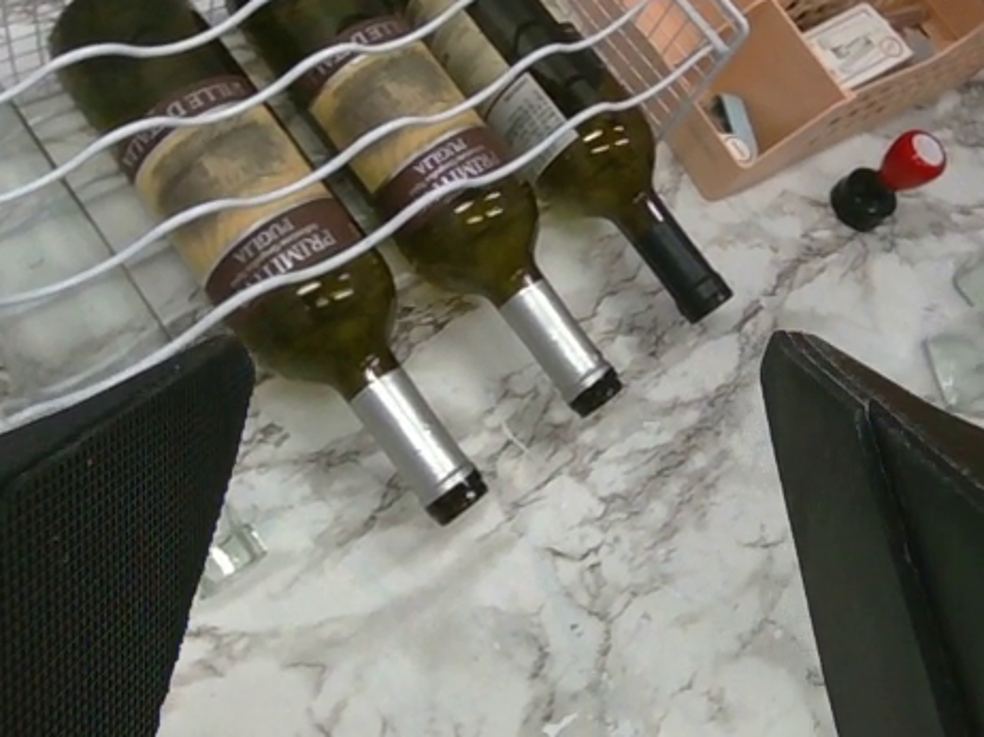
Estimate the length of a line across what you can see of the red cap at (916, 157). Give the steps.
Real size ~ 4.3 cm
Edges: (880, 176), (942, 145)
Apparent size = sqrt((942 - 880)**2 + (176 - 145)**2) = 69 px
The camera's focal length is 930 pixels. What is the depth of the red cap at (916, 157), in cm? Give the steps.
Distance = focal length * real size / apparent size = 930 * 4.3 / 69 = 58.0 cm
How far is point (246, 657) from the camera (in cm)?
38.6
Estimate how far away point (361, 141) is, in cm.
40.6
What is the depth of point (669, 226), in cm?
50.7
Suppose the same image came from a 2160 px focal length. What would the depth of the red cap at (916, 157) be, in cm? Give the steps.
Distance = focal length * real size / apparent size = 2160 * 4.3 / 69 = 134.6 cm
